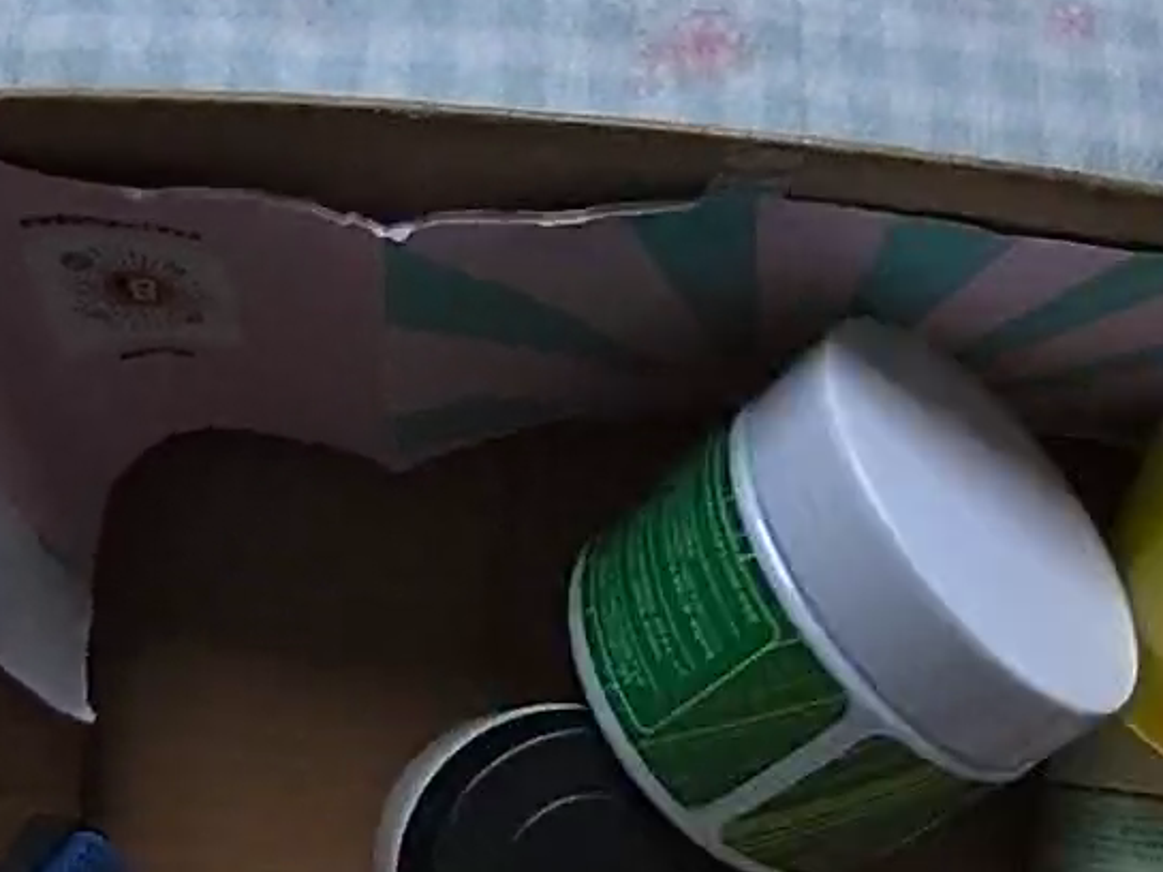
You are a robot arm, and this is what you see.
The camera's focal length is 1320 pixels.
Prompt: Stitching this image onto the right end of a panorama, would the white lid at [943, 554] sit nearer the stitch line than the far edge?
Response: No.

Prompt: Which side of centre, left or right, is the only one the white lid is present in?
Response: Right.

